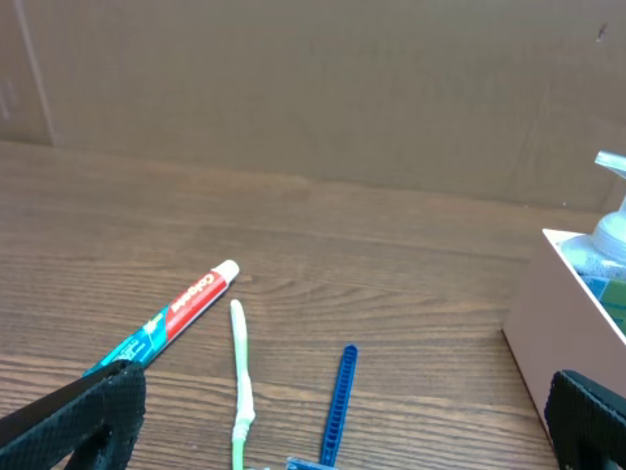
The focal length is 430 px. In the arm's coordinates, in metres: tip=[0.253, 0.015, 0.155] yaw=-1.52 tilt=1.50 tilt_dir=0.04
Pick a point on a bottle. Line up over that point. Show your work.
Bottle: pixel (613, 256)
Where the gripper would land: below the picture
Error right in the picture ≈ 0.192 m
Error up in the picture ≈ 0.174 m
Picture right, in the arm's axes = (cos(yaw), sin(yaw)) = (cos(-1.52), sin(-1.52)) = (0.051, -0.999)
Picture up, in the arm's axes = (-sin(yaw), cos(yaw)) = (0.999, 0.051)
Move = error right · picture right + error up · picture up = 0.192 · (0.051, -0.999) + 0.174 · (0.999, 0.051) = (0.184, -0.183) m
Goal = tip + move = (0.253, 0.015) + (0.184, -0.183) = (0.437, -0.168) m
Distance to move = √(0.184² + (-0.183)²) = 0.260 m
Lined up before the move (within 0.02 m)? 0.260 ≥ 0.02, so no
